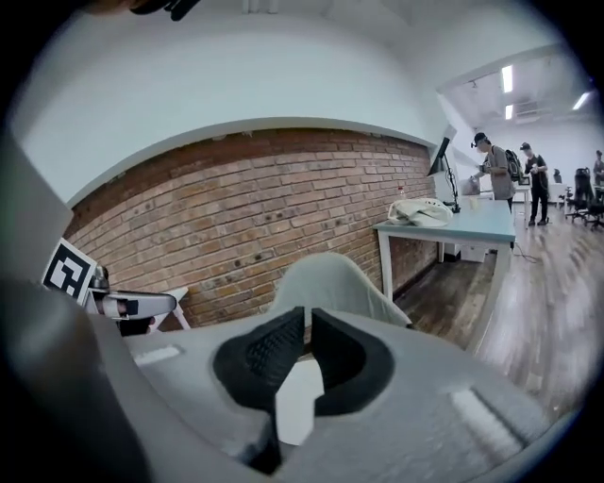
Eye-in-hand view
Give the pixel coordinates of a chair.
(x=326, y=274)
